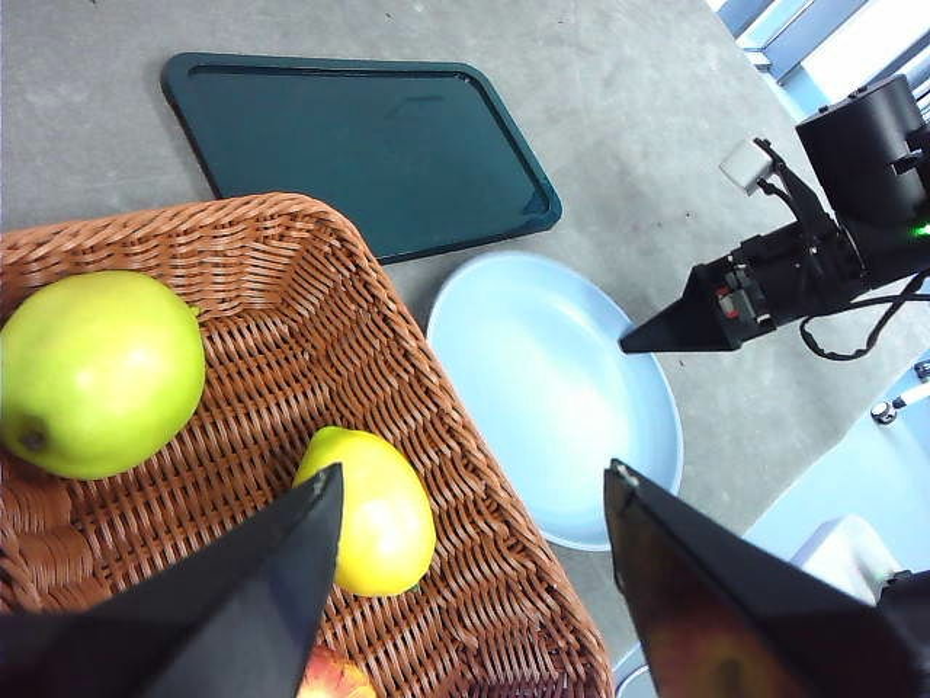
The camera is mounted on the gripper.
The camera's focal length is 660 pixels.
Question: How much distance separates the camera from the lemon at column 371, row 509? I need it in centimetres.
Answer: 27.7

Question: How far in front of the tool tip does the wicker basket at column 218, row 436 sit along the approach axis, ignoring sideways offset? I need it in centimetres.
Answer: 16.6

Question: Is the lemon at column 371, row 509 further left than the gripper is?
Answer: yes

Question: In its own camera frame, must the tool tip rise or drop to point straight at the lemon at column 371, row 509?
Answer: down

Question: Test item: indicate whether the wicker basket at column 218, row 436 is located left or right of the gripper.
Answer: left

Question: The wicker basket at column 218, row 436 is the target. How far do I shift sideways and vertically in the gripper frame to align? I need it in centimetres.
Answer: left 12.2, down 7.7

